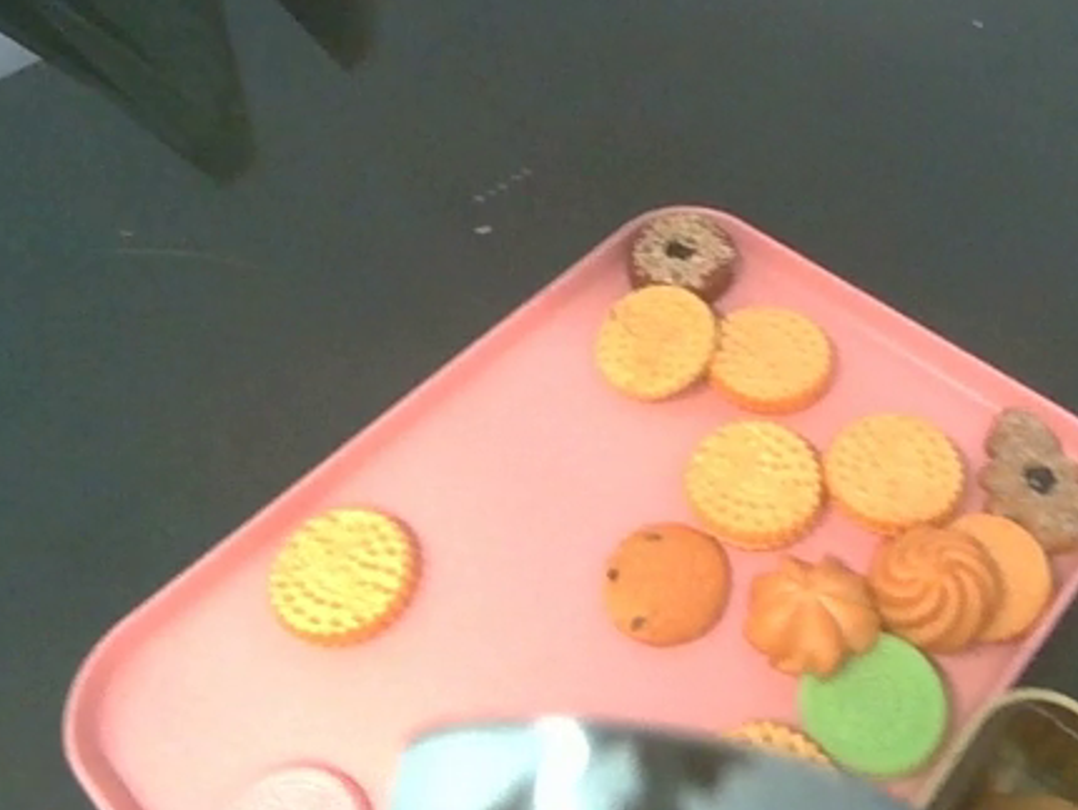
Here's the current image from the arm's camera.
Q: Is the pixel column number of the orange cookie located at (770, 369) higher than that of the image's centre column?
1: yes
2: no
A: 1
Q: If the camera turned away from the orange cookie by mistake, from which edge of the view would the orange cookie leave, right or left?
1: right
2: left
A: 1
